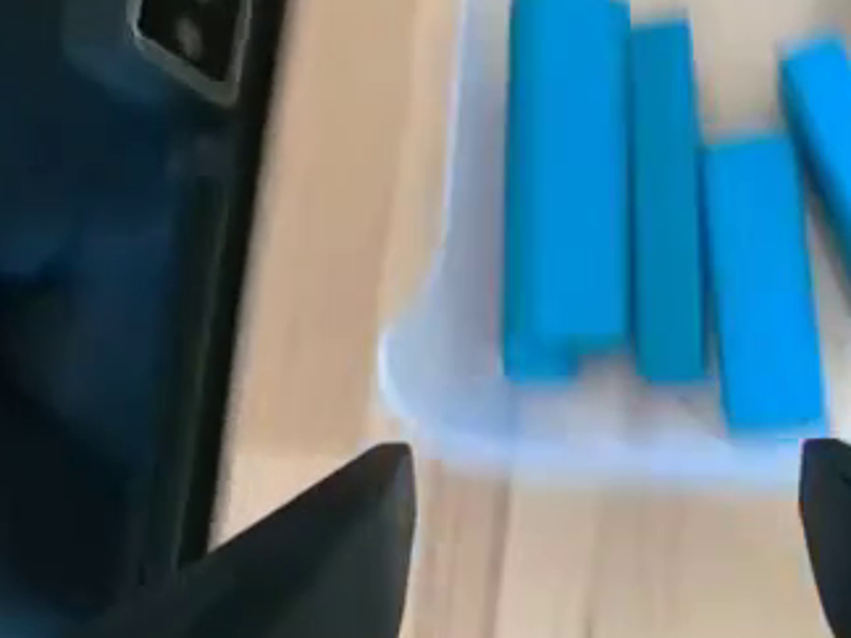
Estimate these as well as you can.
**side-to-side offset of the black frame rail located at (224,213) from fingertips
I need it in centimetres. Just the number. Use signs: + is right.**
-10.6

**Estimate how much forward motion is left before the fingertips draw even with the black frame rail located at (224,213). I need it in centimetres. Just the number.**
17.3

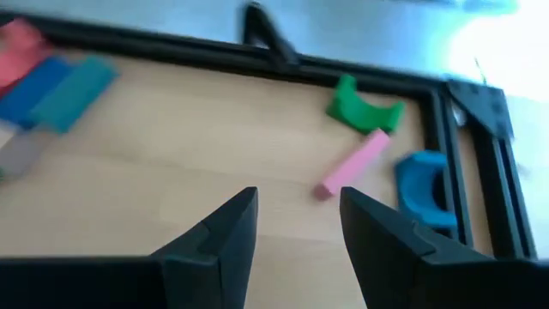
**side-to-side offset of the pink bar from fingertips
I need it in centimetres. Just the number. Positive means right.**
5.6

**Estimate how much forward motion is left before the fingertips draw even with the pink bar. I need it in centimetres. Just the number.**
12.1

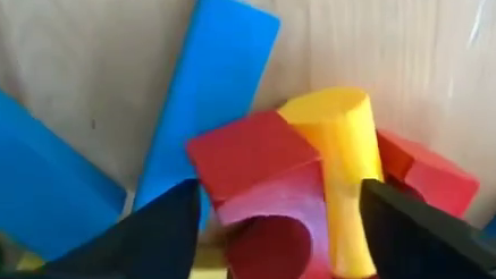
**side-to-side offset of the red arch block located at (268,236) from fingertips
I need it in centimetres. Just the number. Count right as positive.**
-0.4

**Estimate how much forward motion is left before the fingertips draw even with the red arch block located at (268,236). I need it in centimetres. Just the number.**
1.3

